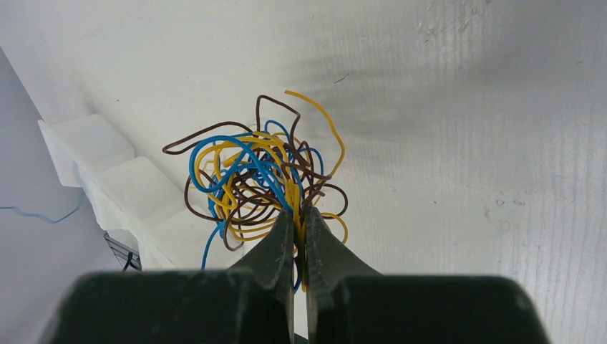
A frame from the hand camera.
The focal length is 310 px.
(1) depth from camera for the surface at (269, 94)
Give it in millimetres. Answer in JSON.
Solution: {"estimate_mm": 267}
(2) how far between the surface at (346, 142) and the surface at (402, 325)
Give it in millimetres. Answer in JSON.
Solution: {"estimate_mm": 219}
(3) What is the true 3D distance from the surface at (269, 94) to the surface at (412, 79), in millimetres? Answer in JSON.
Solution: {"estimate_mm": 124}
(4) how far away is the surface at (53, 226) from the surface at (410, 207)
Give it in millimetres. Answer in JSON.
Solution: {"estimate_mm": 949}
